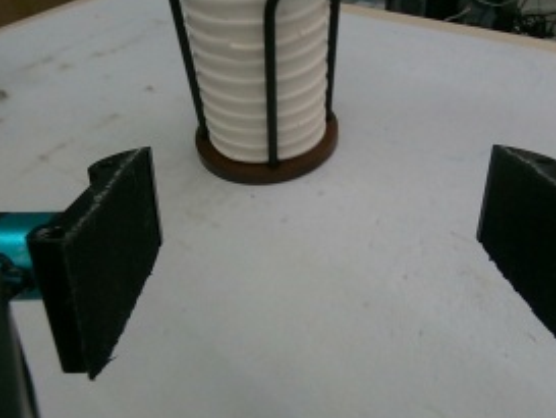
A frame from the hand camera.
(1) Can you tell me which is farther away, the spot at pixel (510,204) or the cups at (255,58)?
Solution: cups at (255,58)
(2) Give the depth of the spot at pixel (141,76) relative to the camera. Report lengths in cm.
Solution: 43.9
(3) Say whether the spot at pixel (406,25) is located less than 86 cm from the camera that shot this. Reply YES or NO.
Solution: YES
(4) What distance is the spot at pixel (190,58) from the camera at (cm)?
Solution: 28.4
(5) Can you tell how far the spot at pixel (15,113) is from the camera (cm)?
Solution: 40.8
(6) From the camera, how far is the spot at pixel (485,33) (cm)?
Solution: 44.0
